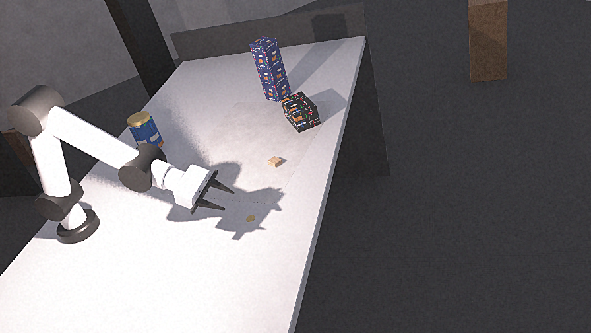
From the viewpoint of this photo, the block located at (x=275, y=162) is 1.41m away.
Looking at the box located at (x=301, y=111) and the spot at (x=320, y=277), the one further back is the spot at (x=320, y=277).
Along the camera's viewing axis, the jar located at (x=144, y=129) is 1.60m out.
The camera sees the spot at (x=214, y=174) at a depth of 1.22m.
